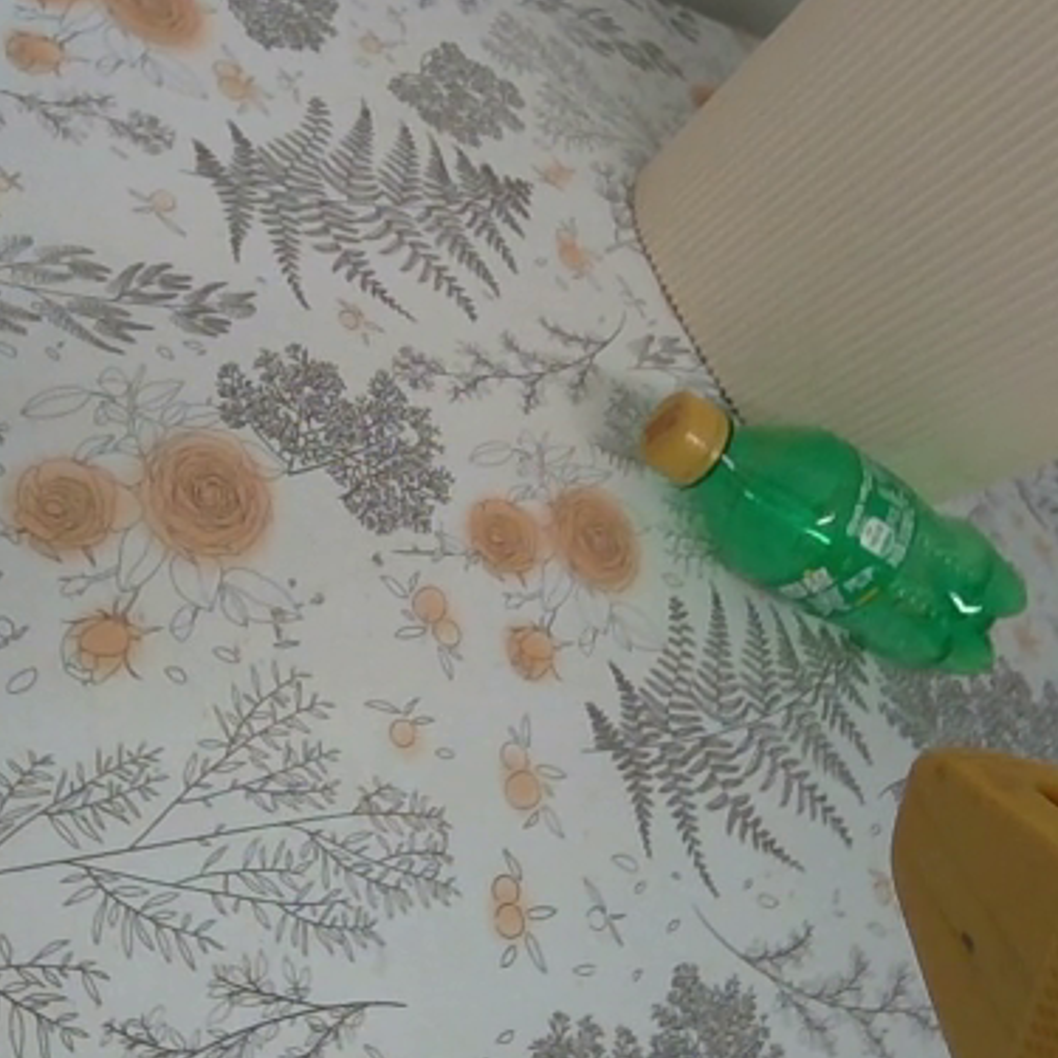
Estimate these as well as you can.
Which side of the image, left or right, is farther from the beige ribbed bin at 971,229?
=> left
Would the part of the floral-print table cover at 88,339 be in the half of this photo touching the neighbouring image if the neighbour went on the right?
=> no
